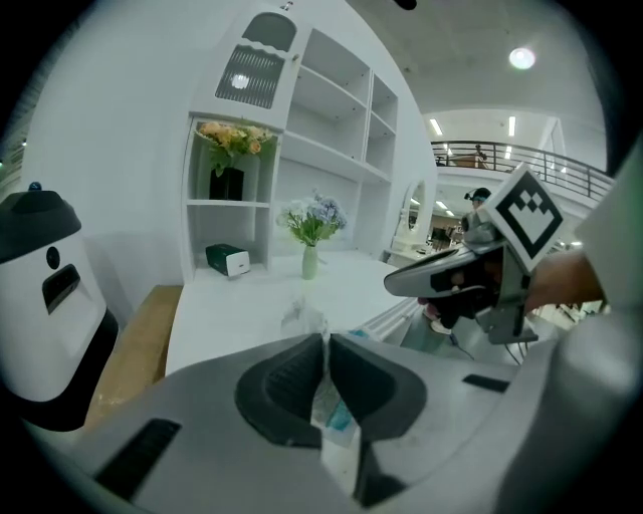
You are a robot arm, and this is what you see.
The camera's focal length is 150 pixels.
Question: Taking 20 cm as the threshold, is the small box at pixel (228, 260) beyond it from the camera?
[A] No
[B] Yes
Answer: [B]

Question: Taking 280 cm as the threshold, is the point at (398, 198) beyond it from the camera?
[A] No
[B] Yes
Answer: [A]

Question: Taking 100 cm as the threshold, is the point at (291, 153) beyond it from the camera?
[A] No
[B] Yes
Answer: [A]

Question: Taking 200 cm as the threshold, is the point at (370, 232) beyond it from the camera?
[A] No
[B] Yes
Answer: [A]

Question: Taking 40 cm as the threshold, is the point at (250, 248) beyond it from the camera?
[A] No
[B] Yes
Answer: [B]

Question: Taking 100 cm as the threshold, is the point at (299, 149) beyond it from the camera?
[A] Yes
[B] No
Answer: [B]

